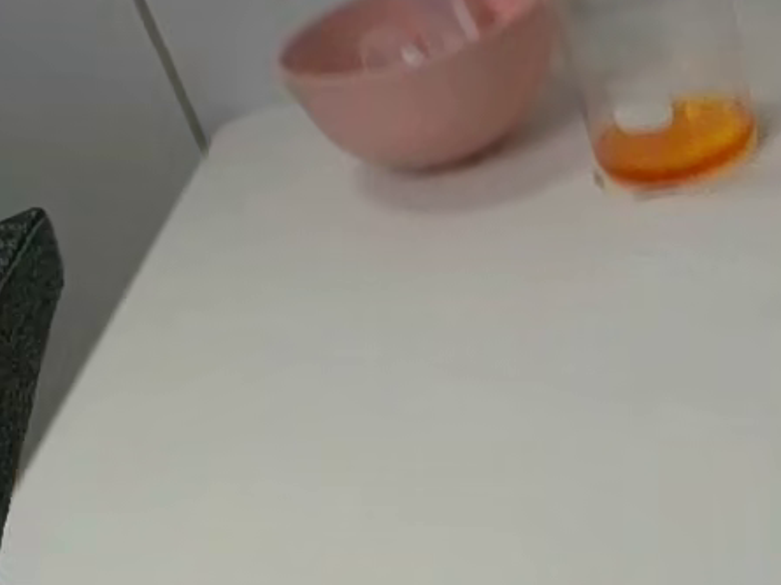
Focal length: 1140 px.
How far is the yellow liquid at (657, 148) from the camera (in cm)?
49.2
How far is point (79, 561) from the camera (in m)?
0.412
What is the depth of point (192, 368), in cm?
49.9
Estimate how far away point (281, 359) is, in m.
0.483
